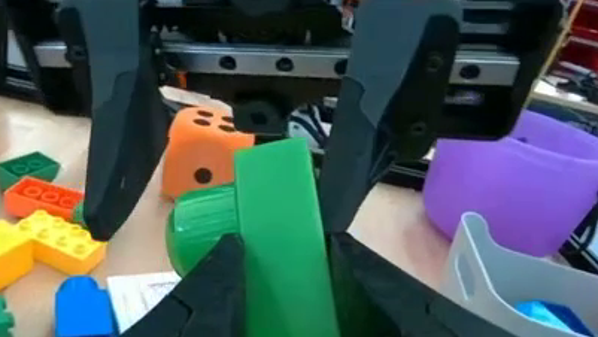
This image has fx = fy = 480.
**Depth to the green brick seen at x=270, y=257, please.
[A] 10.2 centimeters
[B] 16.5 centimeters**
[A] 10.2 centimeters

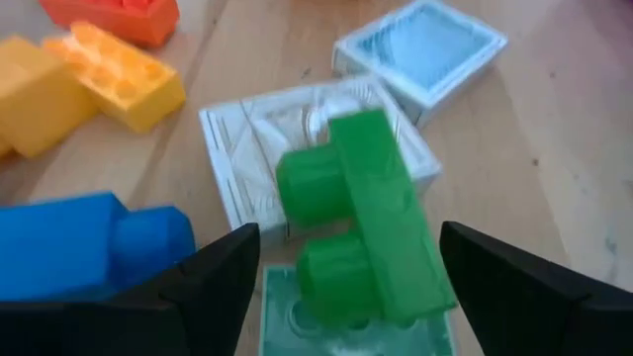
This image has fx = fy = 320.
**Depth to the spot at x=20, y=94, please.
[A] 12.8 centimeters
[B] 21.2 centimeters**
[A] 12.8 centimeters

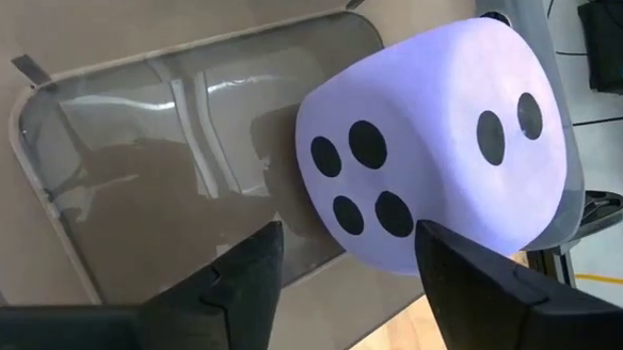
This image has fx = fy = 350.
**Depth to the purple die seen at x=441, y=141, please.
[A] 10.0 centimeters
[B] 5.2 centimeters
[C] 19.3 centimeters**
[A] 10.0 centimeters

